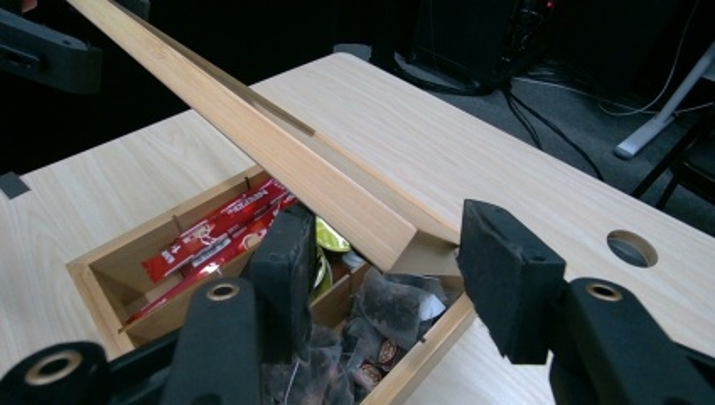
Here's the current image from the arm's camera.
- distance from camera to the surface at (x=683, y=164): 87.3 centimetres
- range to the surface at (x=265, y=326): 7.3 centimetres
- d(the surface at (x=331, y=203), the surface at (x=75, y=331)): 34.2 centimetres
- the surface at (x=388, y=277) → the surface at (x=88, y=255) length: 22.5 centimetres
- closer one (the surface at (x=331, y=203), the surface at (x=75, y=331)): The surface at (x=331, y=203)
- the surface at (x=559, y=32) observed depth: 183.3 centimetres
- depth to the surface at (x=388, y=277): 27.3 centimetres
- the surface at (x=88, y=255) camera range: 27.3 centimetres
